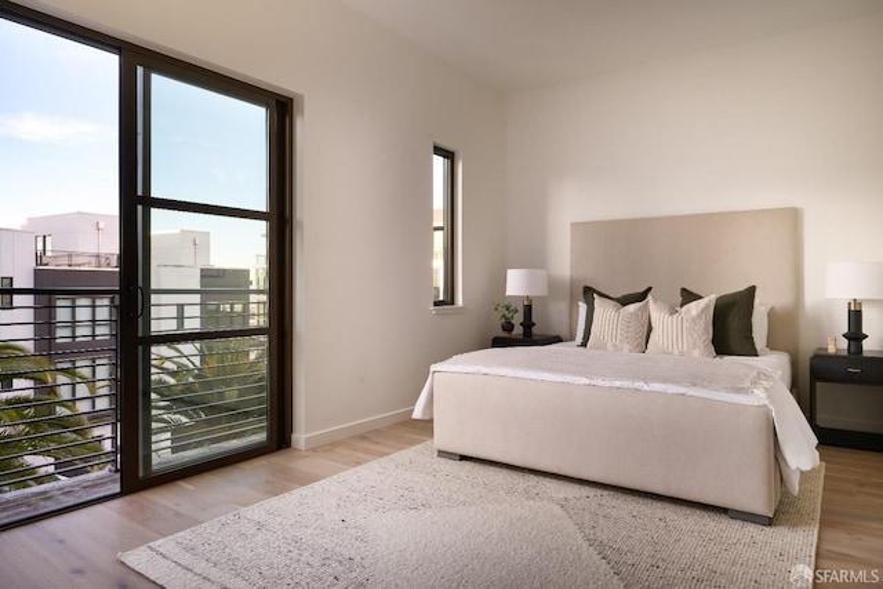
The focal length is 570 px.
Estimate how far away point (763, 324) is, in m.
3.957
